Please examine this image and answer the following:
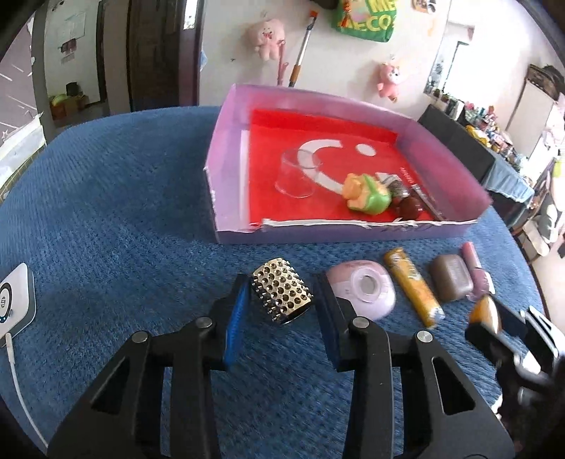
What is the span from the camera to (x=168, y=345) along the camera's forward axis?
66 mm

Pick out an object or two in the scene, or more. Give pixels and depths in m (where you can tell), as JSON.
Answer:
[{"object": "blue desk", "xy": [117, 211], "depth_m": 0.160}, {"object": "pink box", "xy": [226, 165]}, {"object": "toy", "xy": [367, 196], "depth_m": 0.179}, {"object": "metal grater", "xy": [282, 296], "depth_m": 0.102}, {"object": "table", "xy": [105, 197], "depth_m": 0.168}, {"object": "cup", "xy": [296, 174], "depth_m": 0.188}]

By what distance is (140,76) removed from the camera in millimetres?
631

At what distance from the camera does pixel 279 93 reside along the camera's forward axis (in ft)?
0.870

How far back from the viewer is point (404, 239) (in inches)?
7.54

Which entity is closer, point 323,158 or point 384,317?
point 384,317

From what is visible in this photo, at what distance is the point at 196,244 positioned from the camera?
155 millimetres

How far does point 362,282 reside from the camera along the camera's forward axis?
0.130 metres

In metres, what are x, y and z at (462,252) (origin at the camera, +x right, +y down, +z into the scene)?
(0.219, 0.033, 0.193)

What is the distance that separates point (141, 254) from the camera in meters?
0.140

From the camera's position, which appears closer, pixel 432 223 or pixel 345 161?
pixel 432 223

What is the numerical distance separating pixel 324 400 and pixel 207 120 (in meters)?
0.363

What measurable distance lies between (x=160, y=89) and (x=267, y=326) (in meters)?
0.771

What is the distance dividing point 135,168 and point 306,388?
26.3 cm

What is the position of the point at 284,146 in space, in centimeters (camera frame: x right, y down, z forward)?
(0.5, -10.1, 26.8)

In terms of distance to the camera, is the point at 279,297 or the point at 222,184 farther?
the point at 222,184

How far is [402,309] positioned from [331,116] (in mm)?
280

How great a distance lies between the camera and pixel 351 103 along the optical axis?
0.930 ft
